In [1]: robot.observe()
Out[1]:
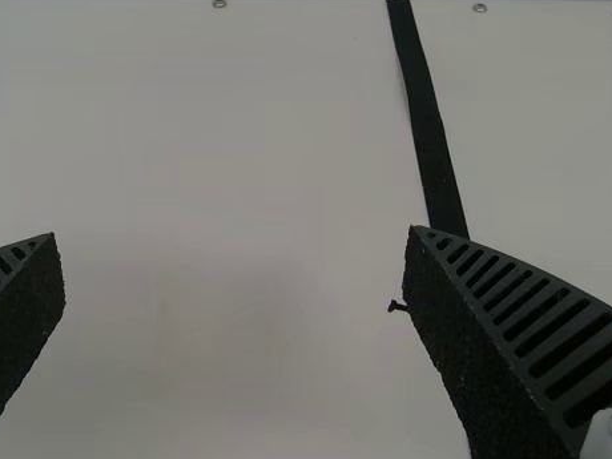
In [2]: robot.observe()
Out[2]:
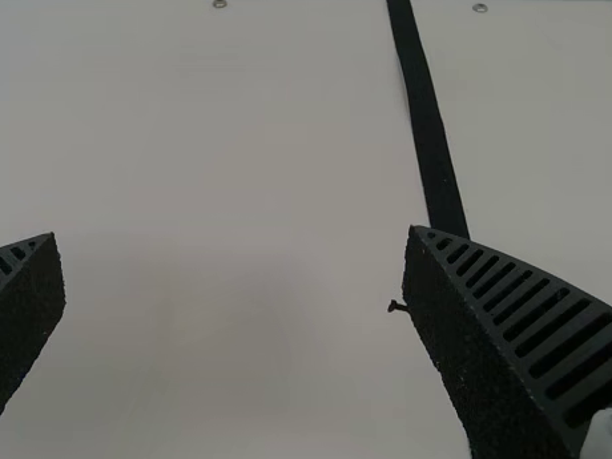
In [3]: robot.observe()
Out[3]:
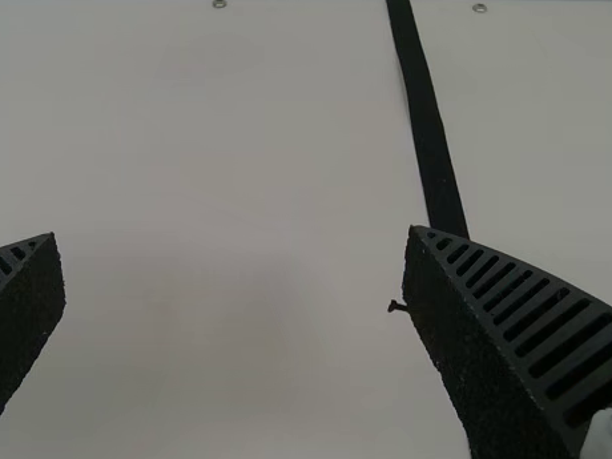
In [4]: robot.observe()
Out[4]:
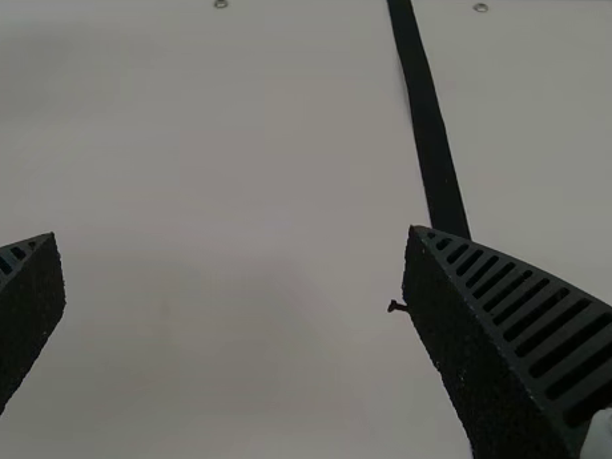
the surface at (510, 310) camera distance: 9.0 cm.
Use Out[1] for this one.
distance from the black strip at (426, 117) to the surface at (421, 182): 7.3 cm.
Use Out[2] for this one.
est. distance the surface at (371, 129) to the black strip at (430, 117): 5.1 cm.
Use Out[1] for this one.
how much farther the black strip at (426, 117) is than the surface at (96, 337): 13.8 cm.
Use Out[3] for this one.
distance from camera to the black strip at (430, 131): 41.8 cm.
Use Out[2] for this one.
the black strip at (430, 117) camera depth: 42.8 cm.
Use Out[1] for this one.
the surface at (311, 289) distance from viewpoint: 32.0 cm.
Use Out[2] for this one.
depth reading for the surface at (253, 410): 27.0 cm.
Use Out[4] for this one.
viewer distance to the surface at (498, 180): 38.7 cm.
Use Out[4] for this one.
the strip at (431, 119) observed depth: 42.6 cm.
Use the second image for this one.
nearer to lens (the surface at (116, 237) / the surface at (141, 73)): The surface at (116, 237).
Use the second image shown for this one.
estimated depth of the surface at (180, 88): 43.7 cm.
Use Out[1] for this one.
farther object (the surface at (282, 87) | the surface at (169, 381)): The surface at (282, 87).
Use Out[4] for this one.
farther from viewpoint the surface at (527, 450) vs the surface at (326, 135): The surface at (326, 135).
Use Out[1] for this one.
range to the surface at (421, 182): 38.2 cm.
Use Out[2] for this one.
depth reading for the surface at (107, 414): 26.3 cm.
